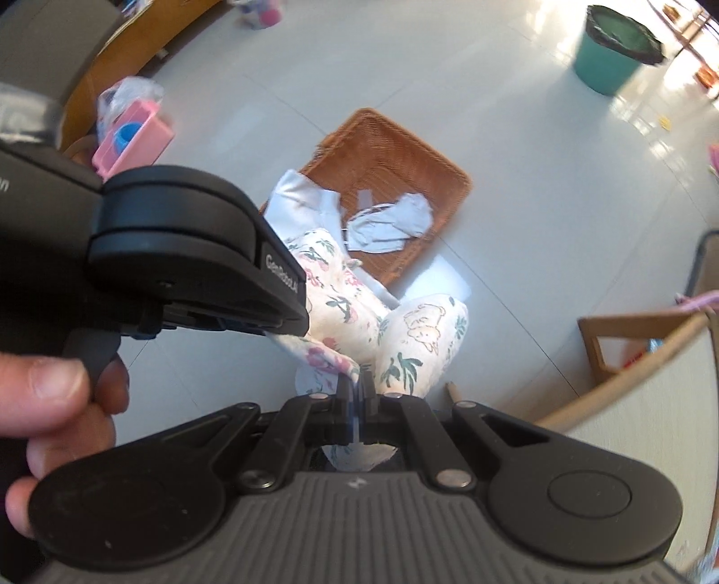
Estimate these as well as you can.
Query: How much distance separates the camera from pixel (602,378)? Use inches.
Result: 25.5 inches from the camera.
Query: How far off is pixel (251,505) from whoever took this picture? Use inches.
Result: About 1.9 inches.
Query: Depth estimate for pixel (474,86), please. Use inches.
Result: About 30.1 inches.
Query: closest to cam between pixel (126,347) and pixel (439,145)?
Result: The nearer one is pixel (439,145).
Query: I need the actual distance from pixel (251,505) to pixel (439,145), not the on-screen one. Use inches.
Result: Roughly 34.8 inches in a straight line.
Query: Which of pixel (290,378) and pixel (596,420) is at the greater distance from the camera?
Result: I think pixel (290,378).
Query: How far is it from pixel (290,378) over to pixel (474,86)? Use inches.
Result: They're about 37.6 inches apart.
